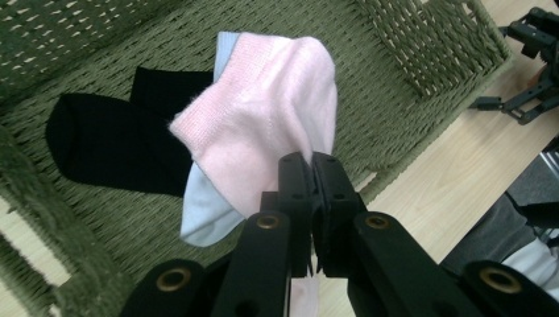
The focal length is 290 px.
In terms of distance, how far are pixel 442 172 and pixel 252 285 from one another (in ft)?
1.20

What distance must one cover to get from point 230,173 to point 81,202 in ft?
0.66

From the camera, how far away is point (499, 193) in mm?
374

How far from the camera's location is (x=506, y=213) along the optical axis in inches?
18.08

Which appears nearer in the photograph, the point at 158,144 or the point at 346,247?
the point at 346,247

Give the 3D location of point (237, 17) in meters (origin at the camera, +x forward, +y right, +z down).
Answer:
(0.303, -0.044, -0.150)

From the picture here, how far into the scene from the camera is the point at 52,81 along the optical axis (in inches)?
10.25

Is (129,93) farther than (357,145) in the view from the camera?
No

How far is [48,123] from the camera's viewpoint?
24.1cm

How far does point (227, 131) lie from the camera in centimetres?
13.1

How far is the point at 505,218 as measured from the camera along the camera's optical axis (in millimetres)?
454

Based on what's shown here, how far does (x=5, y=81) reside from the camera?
239 millimetres

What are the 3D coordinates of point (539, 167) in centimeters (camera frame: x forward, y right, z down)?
(124.9, 114.4, 3.7)

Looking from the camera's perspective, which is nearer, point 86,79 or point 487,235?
point 86,79

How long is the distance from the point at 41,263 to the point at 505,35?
55.5cm

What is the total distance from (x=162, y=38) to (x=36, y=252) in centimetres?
22.9

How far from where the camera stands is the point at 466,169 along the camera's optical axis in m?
0.36

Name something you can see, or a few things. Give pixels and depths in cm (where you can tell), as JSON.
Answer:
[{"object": "light blue sock", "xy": [205, 214], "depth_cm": 25.2}, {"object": "black sock", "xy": [99, 141], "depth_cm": 25.5}, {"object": "pink sock", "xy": [264, 124]}, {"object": "basket floor", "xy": [396, 93], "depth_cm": 34.1}]
